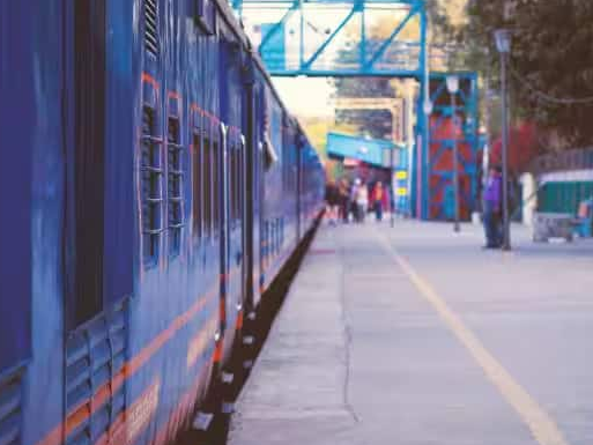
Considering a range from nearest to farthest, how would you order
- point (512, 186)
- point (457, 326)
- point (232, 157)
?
point (232, 157)
point (457, 326)
point (512, 186)

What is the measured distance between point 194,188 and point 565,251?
2575 cm

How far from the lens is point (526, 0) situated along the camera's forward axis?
29.4 meters

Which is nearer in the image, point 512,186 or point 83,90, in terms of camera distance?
point 83,90

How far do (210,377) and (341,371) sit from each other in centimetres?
220

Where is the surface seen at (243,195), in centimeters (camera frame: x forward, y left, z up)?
(1316, 44, 22)

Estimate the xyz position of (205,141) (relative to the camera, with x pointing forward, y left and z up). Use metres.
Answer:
(9.21, 0.53, 0.47)

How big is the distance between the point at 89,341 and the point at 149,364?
1534 millimetres

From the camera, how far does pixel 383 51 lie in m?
51.6

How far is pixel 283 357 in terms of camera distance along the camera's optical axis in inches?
516

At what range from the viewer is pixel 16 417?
12.2 feet

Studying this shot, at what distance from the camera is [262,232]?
650 inches

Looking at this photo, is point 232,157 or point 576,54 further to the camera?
point 576,54

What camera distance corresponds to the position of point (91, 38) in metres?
4.71

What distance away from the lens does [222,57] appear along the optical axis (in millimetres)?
10585

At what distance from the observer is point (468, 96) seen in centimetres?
6203

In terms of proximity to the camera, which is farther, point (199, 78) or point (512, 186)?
point (512, 186)

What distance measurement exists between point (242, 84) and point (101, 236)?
27.3 ft

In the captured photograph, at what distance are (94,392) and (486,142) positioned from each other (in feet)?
186

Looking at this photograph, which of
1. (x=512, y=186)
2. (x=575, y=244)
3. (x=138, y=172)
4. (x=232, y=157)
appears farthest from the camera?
(x=512, y=186)

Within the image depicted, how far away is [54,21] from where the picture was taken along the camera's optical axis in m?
4.08

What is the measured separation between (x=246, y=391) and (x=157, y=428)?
4185 millimetres

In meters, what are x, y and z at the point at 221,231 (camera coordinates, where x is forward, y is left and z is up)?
(10.41, 0.49, -0.06)
